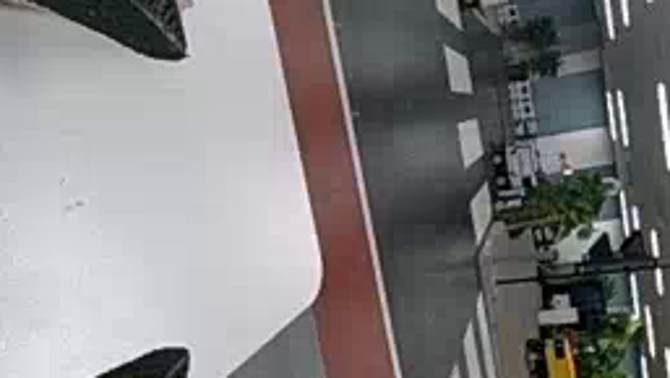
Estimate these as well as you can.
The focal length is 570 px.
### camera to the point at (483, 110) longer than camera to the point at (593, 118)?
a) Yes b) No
b

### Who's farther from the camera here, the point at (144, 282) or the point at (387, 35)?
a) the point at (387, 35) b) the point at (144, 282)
a

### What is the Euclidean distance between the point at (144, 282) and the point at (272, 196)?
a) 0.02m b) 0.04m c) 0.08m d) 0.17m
d

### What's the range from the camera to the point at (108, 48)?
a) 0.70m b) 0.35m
b

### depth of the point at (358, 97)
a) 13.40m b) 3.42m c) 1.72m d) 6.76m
b

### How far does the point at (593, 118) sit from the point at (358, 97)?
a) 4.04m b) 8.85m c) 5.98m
b

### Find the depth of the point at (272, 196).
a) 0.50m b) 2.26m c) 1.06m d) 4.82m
a

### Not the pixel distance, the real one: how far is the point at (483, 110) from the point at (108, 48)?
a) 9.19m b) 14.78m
a

